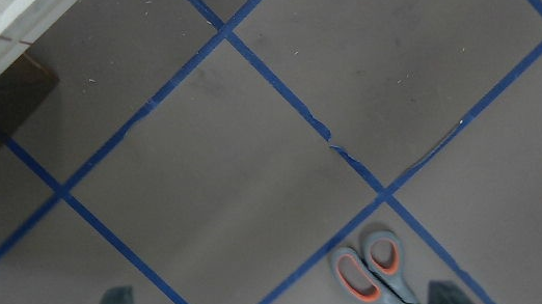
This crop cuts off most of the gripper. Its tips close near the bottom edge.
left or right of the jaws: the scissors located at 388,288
Right for the scissors located at 388,288.
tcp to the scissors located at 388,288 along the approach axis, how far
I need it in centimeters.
Estimated 34.5 cm.
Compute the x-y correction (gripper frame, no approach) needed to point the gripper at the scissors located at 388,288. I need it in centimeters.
It's 14.3 cm to the right and 15.8 cm down in the gripper's frame.
